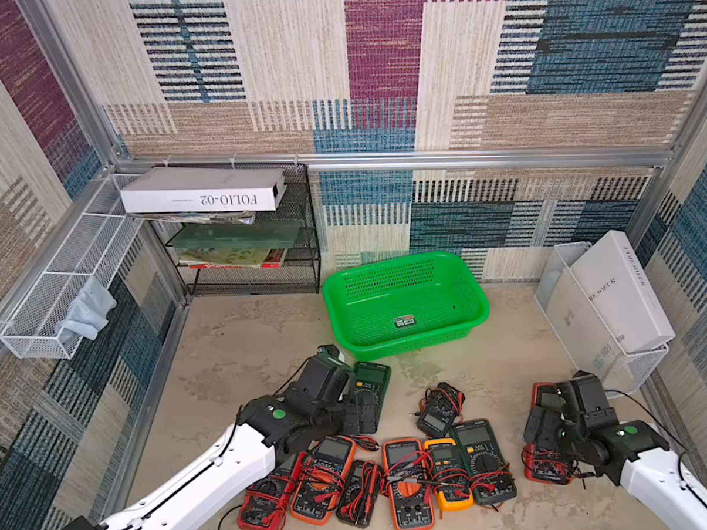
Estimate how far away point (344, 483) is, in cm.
86.0
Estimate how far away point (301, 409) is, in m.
0.602
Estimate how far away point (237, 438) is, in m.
0.527
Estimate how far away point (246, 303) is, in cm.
120.2
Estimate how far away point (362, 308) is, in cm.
117.6
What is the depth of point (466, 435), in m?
0.937
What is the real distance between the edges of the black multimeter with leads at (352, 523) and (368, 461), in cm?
11.6
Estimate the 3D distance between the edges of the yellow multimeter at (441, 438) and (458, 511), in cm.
14.4
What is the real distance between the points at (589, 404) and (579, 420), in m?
0.030
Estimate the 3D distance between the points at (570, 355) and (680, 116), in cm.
54.8
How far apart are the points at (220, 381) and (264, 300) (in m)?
0.267
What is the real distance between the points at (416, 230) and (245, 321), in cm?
50.5
